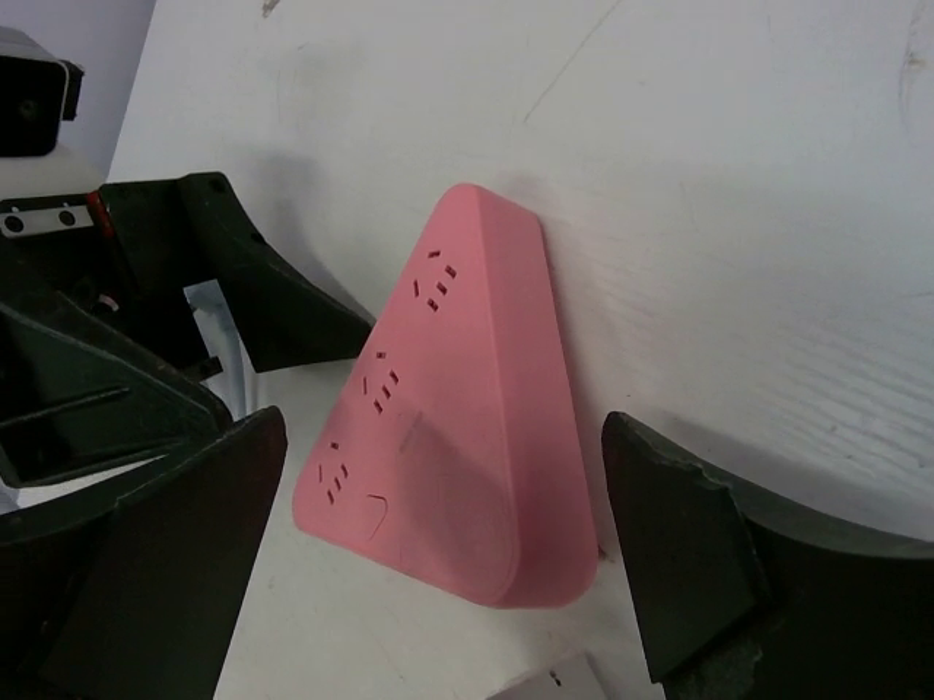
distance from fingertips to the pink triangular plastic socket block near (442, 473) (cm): 2.3
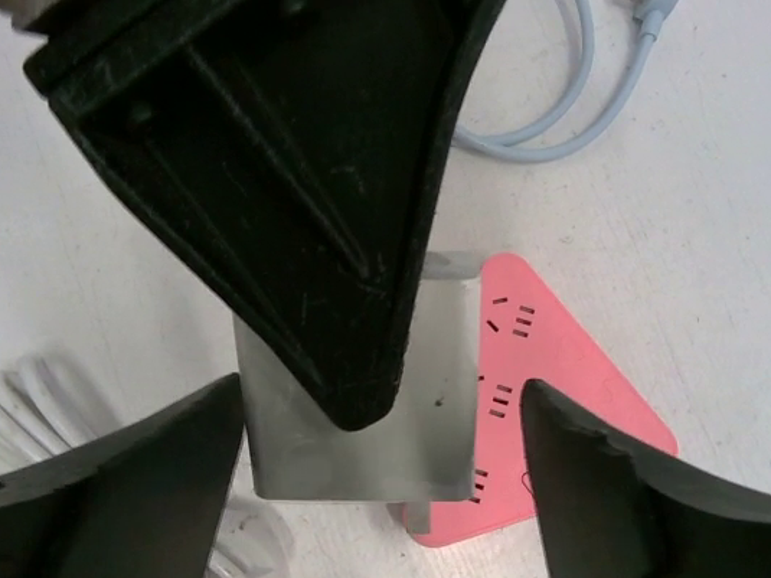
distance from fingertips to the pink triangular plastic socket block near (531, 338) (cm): 14.9
